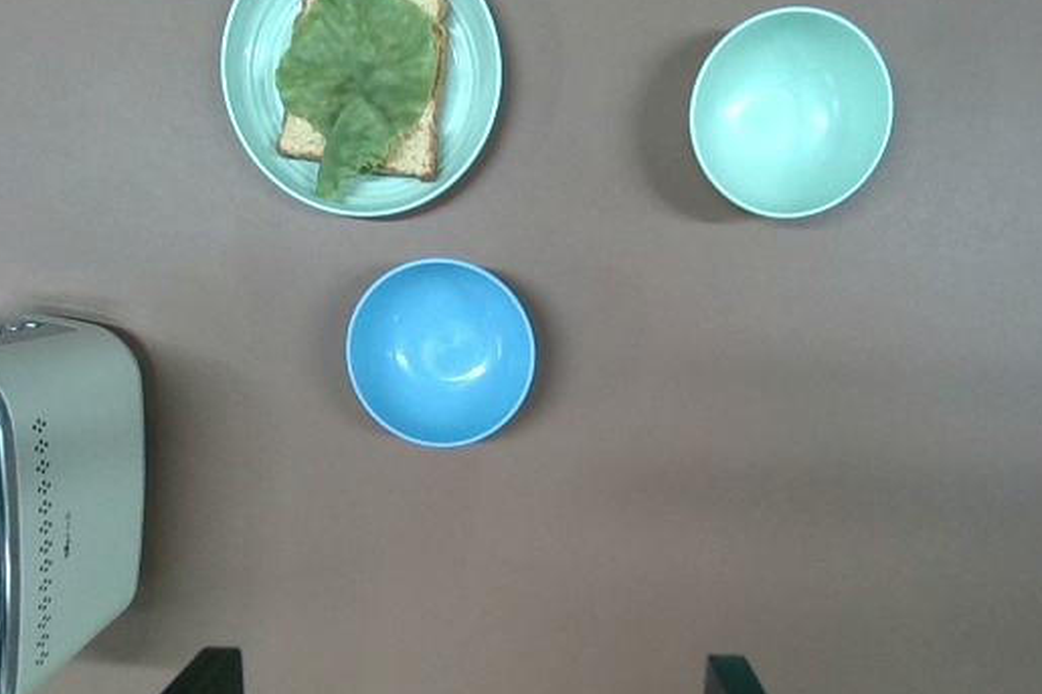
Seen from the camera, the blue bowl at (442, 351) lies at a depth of 600 mm.
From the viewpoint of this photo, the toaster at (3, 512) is 459 mm away.
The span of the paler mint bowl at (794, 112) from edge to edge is 135 mm.
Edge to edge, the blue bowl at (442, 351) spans 137 mm.
